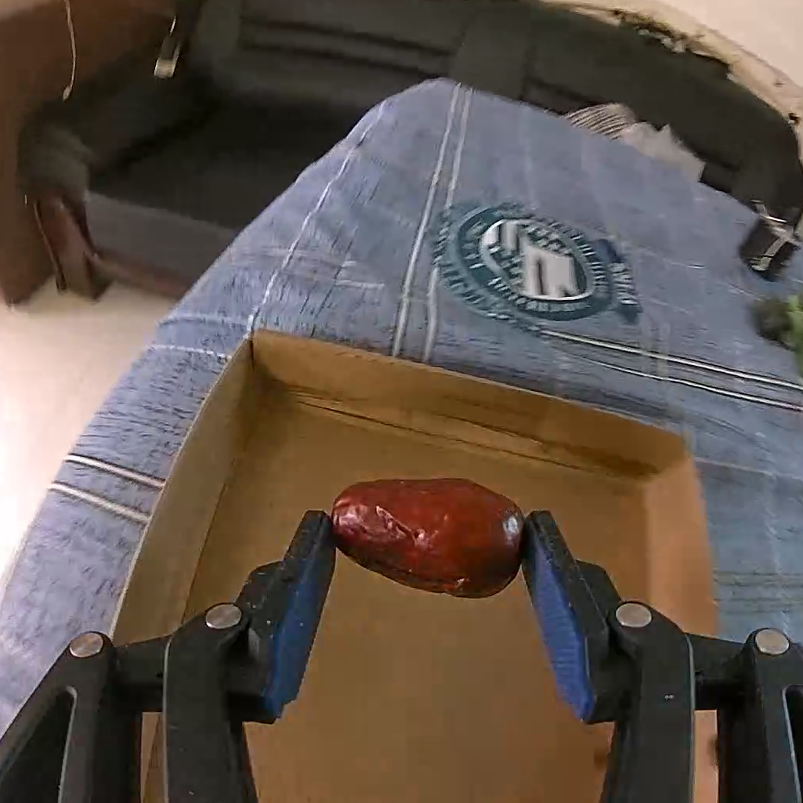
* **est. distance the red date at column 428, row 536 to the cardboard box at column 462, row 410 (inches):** 4
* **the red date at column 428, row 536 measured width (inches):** 1
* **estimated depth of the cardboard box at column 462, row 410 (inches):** 8
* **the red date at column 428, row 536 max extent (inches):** 2
